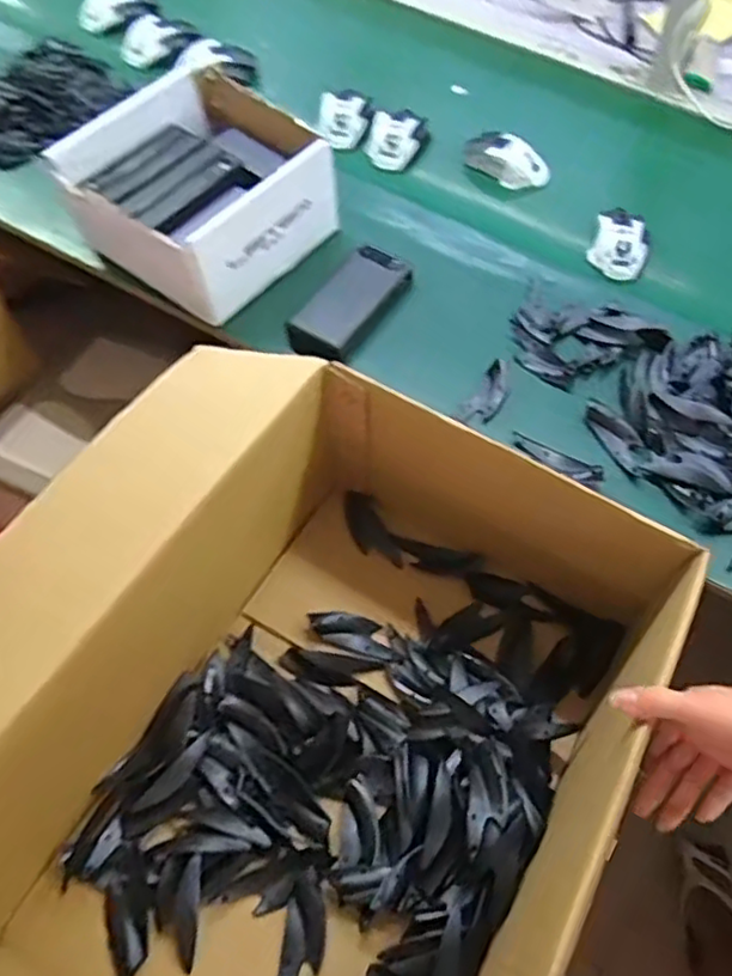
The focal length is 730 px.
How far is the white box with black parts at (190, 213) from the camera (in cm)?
82.5
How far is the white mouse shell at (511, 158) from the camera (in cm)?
97.1
